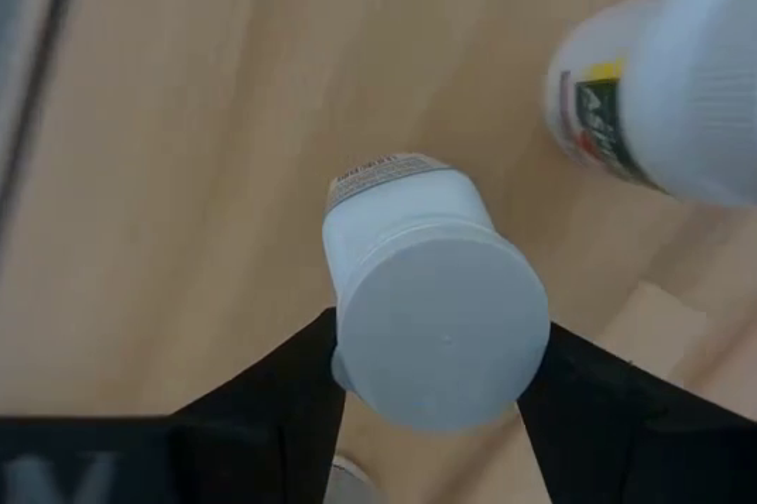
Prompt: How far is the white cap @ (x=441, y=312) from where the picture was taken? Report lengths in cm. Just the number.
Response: 8.1

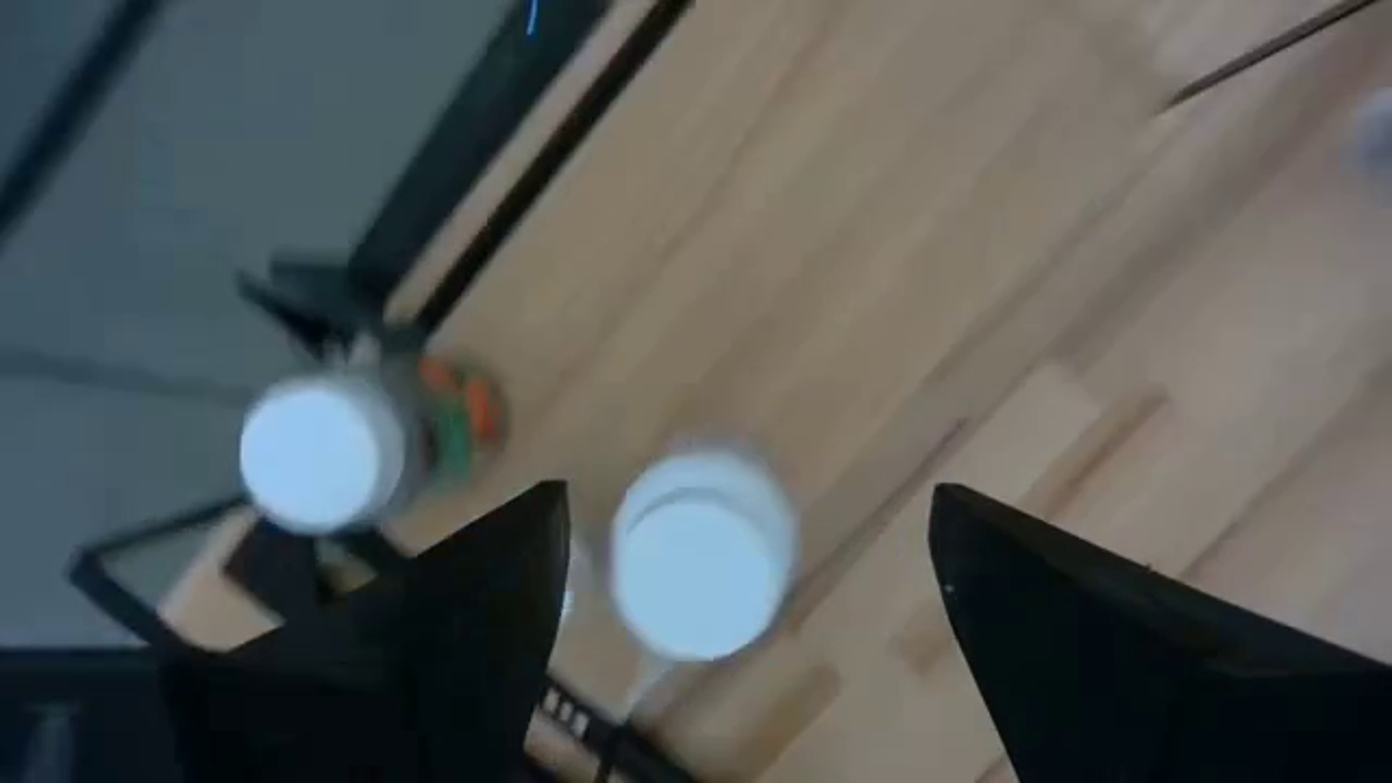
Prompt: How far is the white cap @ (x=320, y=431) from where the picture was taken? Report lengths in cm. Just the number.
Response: 22.8

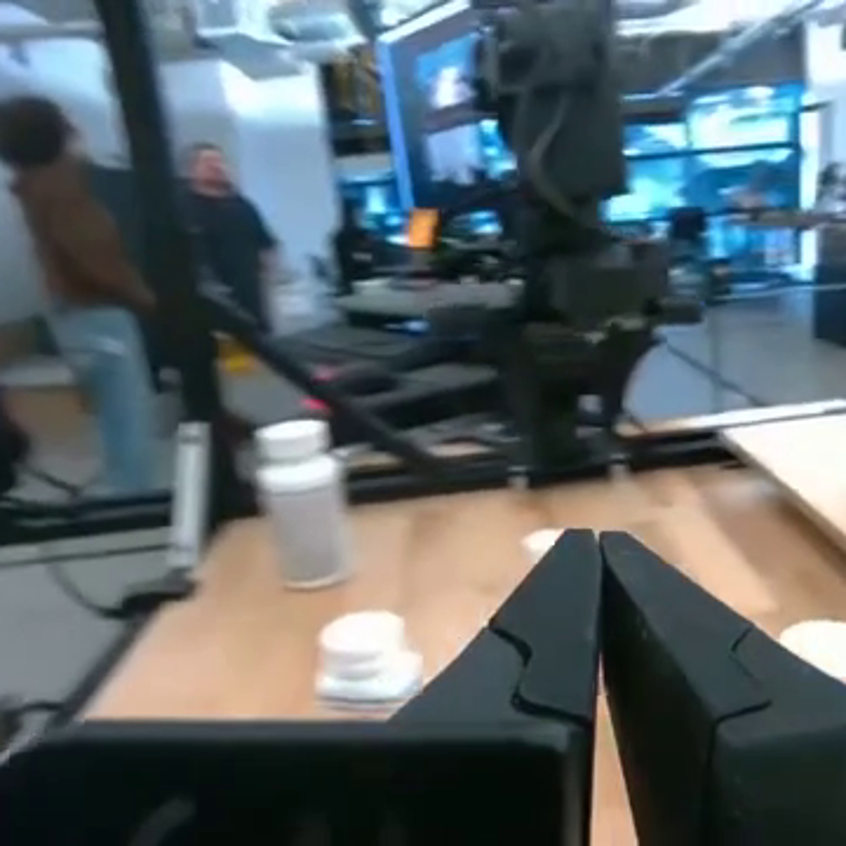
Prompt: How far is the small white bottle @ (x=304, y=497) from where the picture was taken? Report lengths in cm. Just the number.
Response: 60.3

